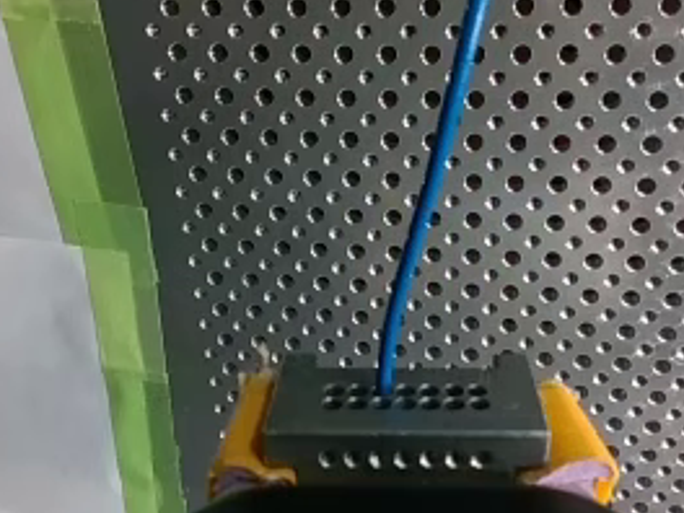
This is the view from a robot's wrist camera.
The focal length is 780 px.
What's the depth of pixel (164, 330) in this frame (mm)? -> It's about 456 millimetres away.
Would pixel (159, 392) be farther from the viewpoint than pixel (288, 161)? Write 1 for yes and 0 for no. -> 1
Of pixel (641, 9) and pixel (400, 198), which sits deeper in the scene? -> Pixel (400, 198) is the farther one.
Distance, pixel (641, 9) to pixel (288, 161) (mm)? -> Close to 176 millimetres.
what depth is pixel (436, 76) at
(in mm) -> Somewhere near 357 millimetres.
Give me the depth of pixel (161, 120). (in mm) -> About 397 millimetres from the camera.
